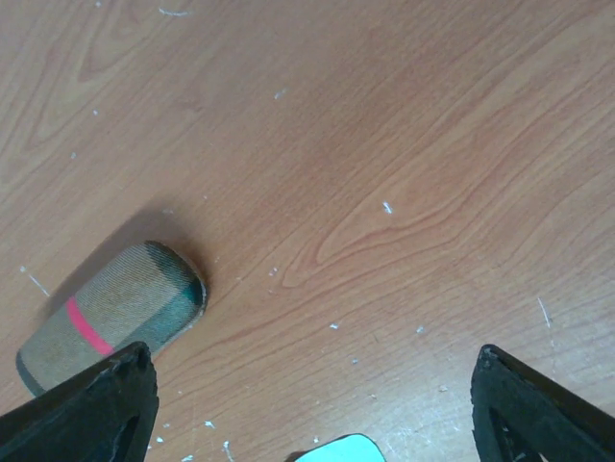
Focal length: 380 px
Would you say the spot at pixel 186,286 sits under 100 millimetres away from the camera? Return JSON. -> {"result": false}
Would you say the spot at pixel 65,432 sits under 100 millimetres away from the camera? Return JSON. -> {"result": true}
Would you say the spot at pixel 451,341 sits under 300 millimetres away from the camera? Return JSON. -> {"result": true}
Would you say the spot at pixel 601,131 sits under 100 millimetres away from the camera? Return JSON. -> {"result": false}
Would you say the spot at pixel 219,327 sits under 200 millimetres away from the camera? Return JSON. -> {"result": false}
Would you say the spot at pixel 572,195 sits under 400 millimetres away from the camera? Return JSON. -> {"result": true}
